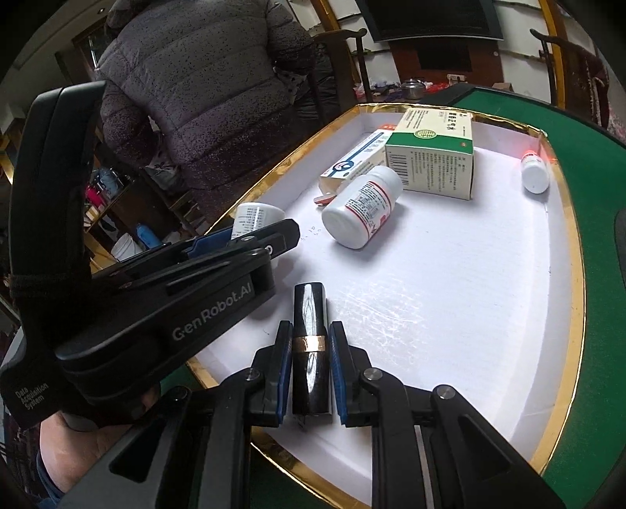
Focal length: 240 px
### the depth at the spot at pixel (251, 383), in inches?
Approximately 2.8 in.

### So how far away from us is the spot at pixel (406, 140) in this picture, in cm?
Its depth is about 15.8 cm.

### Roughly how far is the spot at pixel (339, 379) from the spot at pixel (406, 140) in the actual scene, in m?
Roughly 0.170 m in a straight line.

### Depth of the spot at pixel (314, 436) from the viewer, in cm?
Somewhere near 9.7 cm.

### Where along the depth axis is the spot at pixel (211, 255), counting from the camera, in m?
I'd estimate 0.093 m.

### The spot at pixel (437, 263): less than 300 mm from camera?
Yep.

